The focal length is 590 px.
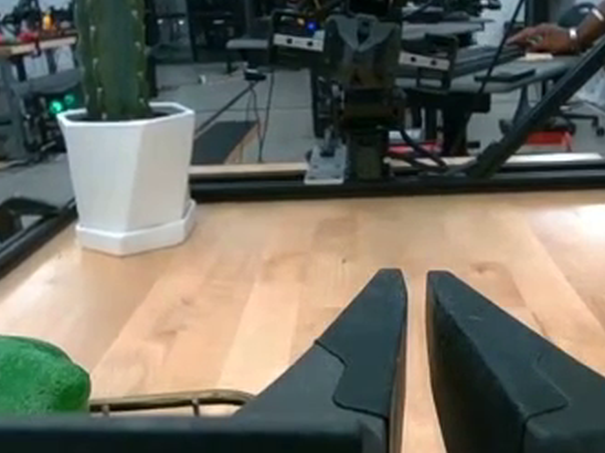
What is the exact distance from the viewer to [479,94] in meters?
1.14

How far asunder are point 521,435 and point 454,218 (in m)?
0.62

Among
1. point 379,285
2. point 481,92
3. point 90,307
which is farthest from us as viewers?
point 481,92

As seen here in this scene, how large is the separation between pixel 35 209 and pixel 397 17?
1.533 ft

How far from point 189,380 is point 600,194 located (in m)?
0.55

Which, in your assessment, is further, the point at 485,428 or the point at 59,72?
the point at 59,72

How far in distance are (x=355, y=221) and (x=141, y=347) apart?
0.962ft

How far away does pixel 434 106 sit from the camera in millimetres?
1248

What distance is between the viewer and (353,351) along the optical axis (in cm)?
7.4

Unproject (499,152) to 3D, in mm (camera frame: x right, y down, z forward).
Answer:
(251, -94, 729)

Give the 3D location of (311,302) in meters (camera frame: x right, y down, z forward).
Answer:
(0.009, 0.065, 0.512)

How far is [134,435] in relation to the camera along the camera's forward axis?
0.121 feet

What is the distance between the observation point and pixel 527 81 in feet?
3.82

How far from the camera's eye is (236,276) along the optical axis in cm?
57.1

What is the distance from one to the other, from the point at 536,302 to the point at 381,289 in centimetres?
42.5

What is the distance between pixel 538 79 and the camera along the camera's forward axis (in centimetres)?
118.9

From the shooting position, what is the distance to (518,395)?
0.202 feet

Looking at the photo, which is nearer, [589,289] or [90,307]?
[589,289]

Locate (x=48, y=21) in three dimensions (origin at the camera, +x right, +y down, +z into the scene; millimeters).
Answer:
(-2328, -1901, 5590)

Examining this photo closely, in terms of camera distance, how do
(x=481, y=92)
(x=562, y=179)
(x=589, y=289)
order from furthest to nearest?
(x=481, y=92) → (x=562, y=179) → (x=589, y=289)

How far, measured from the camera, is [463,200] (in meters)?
0.72

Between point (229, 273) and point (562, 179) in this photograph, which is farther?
point (562, 179)

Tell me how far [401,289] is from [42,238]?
26.01 inches
